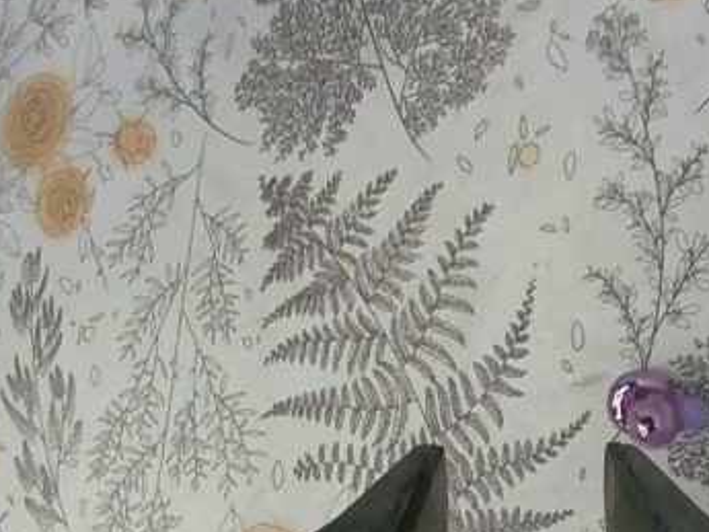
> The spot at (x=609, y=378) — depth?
241 mm from the camera.
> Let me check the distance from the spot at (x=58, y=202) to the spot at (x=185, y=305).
81 mm
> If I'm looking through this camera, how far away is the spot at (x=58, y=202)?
I'd estimate 376 mm.
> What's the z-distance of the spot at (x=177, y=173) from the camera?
I'd say 346 mm.
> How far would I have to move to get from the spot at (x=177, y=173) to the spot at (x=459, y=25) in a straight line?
Close to 118 mm.
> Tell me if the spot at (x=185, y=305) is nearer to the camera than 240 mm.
No.
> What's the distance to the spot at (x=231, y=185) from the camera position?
Looks like 331 mm.
